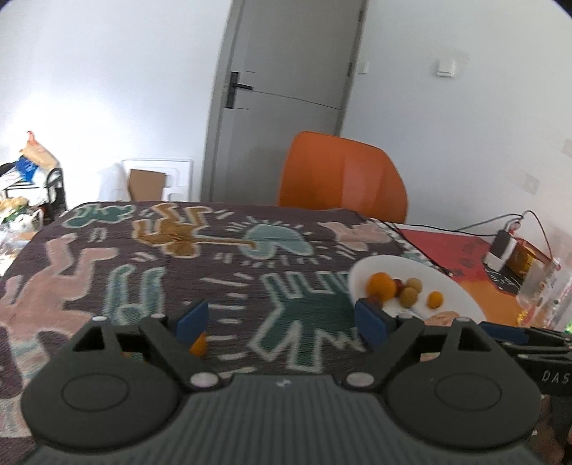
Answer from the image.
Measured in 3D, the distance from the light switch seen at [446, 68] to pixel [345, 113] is 0.885 m.
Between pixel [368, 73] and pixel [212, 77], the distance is 0.960 m.
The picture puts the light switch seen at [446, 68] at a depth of 0.813 m.
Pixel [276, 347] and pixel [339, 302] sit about 0.110 m from each other.
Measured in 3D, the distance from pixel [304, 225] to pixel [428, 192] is 0.850 m.
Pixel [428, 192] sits 1.042 m from the camera.
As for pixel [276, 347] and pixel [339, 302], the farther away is pixel [339, 302].
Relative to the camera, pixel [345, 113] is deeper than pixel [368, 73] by 0.272 m.
